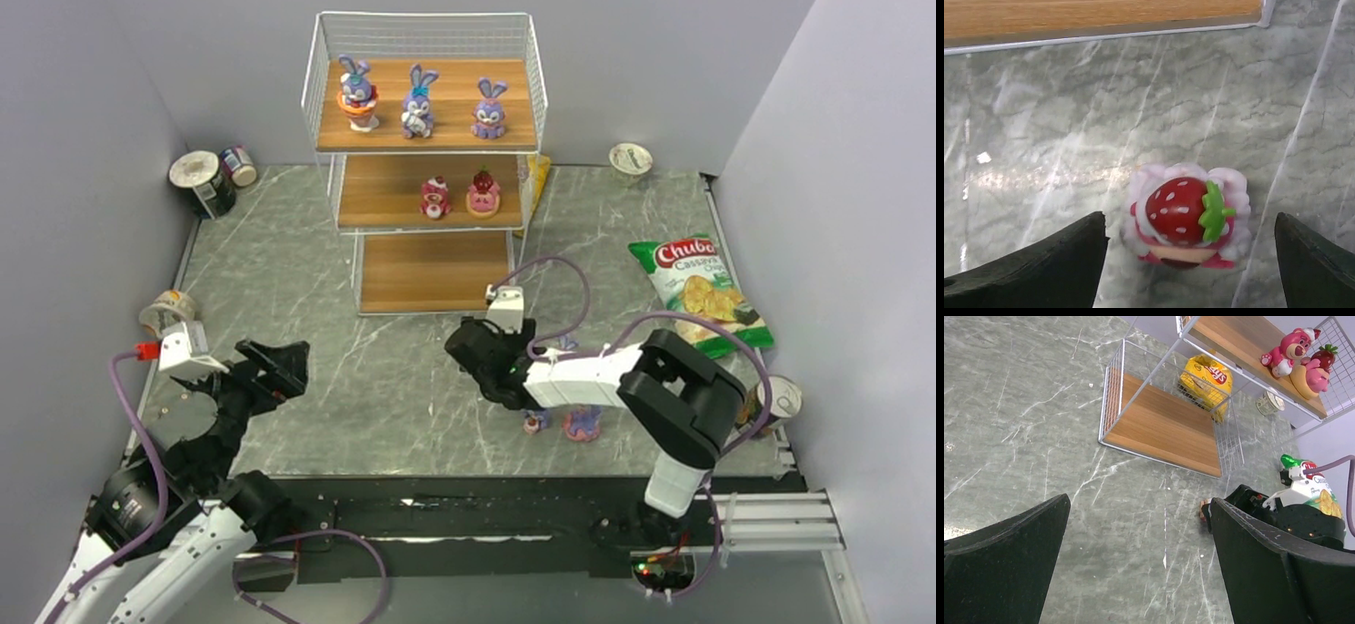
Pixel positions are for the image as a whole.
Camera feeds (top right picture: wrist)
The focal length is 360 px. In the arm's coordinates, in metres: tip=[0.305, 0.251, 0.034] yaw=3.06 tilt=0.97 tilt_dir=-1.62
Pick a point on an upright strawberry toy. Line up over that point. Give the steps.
Upright strawberry toy: pixel (1185, 215)
Going straight down, the gripper lands at: (1189, 223)
Offset right in the image ≈ 0.003 m
Offset up in the image ≈ 0.003 m
Image right, in the arm's axes = (cos(yaw), sin(yaw)) = (cos(3.06), sin(3.06)) = (-0.997, 0.082)
Image up, in the arm's axes = (-sin(yaw), cos(yaw)) = (-0.082, -0.997)
Move = offset right × image right + offset up × image up = 0.003 × (-0.997, 0.082) + 0.003 × (-0.082, -0.997) = (-0.003, -0.003) m
Goal = tip + move = (0.305, 0.251) + (-0.003, -0.003) = (0.302, 0.248) m
Distance to move = √((-0.003)² + (-0.003)²) = 0.004 m
Lined up before moving (within 0.02 m)? 0.004 < 0.02, so yes
